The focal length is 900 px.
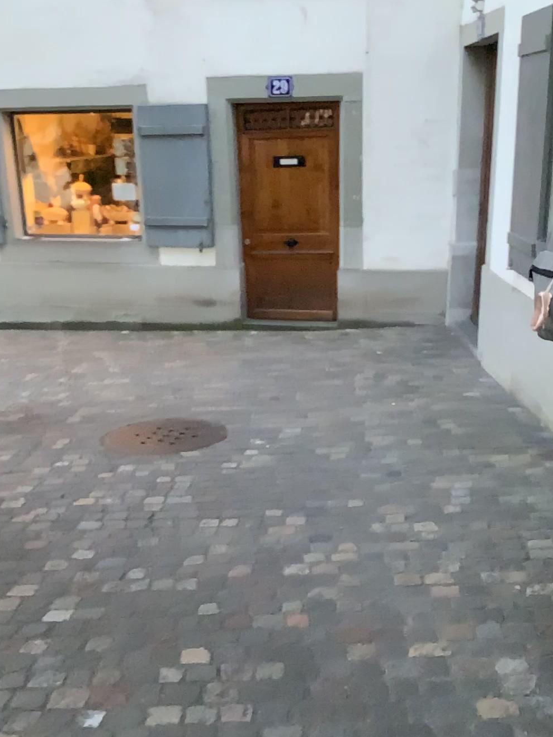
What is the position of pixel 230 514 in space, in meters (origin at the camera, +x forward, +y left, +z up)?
(3.86, 0.20, -0.63)

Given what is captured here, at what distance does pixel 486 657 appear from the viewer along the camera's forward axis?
2.56 meters

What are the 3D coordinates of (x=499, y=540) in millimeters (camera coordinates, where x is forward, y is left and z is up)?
(3401, -847, -653)

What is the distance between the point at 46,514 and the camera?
3992 millimetres

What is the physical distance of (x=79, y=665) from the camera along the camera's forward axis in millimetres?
2664

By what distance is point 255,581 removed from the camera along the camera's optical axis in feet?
10.4

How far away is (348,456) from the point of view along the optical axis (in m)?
4.60

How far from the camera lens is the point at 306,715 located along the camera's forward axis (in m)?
2.34

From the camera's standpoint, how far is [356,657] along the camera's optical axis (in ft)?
8.59

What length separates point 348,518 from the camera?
3739 millimetres

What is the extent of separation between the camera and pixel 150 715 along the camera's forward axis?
2.38 meters
